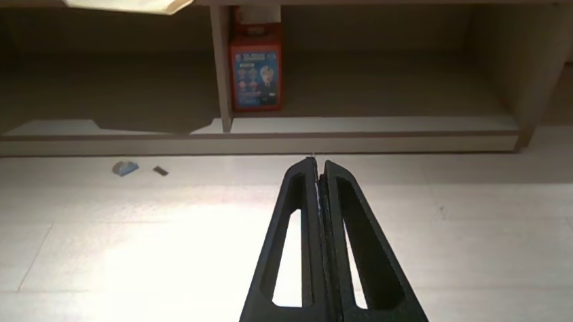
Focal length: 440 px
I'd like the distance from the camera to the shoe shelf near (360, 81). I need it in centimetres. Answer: ~139.7 centimetres
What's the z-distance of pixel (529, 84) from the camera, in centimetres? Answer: ~116.7 centimetres
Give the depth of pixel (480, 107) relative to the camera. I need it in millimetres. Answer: ~1288 millimetres
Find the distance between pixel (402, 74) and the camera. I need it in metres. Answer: ~1.435 metres
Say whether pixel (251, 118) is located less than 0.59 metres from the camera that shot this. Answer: no
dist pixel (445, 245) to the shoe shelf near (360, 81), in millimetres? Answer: ~615 millimetres
